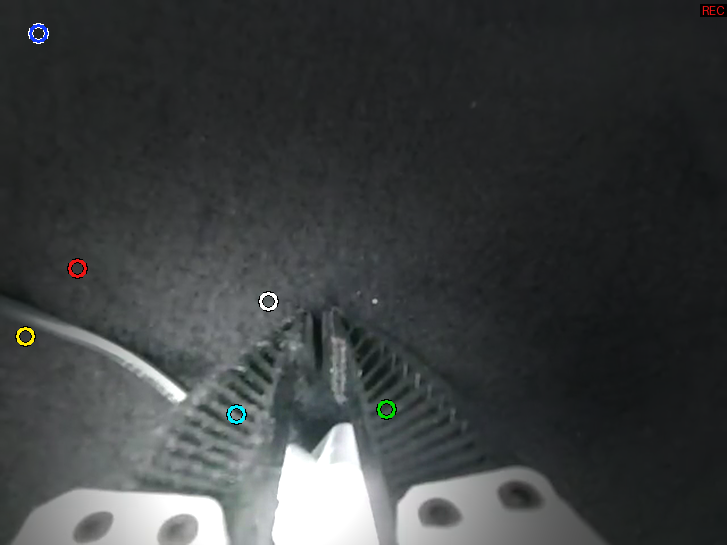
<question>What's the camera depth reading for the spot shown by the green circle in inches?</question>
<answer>3.8</answer>
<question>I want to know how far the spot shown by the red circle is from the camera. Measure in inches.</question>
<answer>4.9</answer>
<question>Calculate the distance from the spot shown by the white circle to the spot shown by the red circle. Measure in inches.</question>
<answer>1.8</answer>
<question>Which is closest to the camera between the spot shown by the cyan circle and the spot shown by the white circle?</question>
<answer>spot shown by the cyan circle</answer>
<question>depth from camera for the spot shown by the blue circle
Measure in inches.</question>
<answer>4.5</answer>
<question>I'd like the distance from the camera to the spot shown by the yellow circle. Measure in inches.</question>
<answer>5.0</answer>
